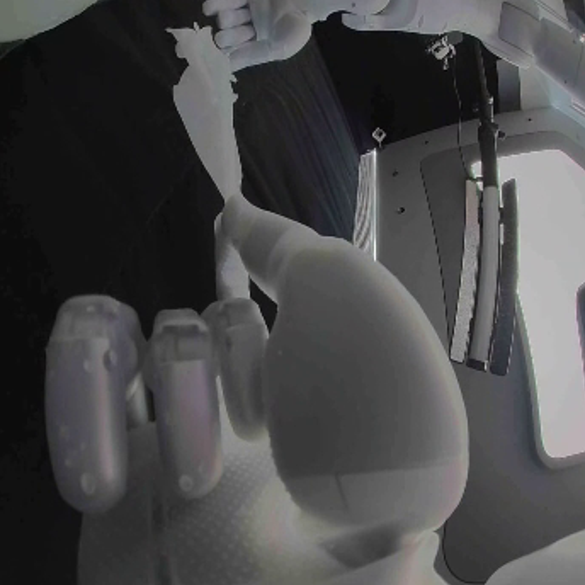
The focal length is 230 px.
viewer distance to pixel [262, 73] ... 101 centimeters
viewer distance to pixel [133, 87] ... 45 centimeters
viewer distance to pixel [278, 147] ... 109 centimeters
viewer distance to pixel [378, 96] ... 202 centimeters
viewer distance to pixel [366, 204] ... 204 centimeters
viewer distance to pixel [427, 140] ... 205 centimeters
